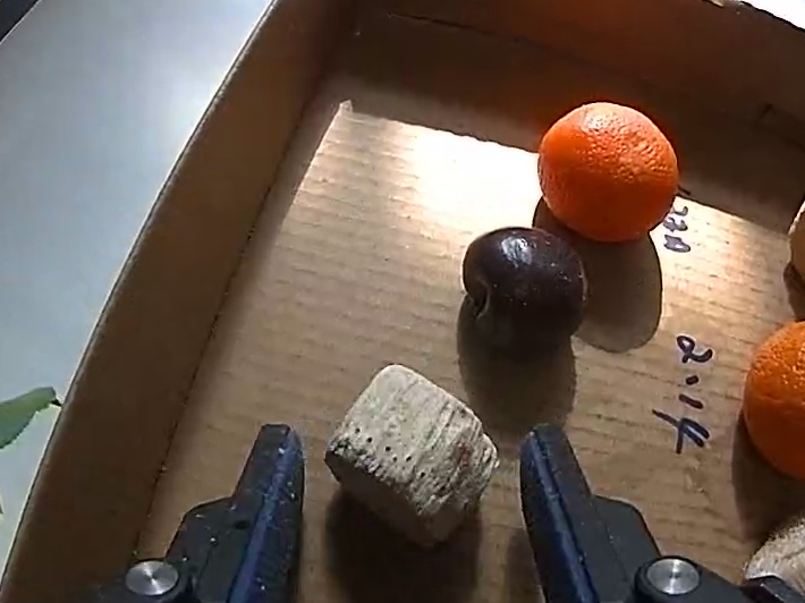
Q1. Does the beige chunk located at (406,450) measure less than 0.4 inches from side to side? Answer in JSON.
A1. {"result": false}

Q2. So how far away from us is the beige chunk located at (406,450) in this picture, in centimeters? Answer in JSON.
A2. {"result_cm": 10.7}

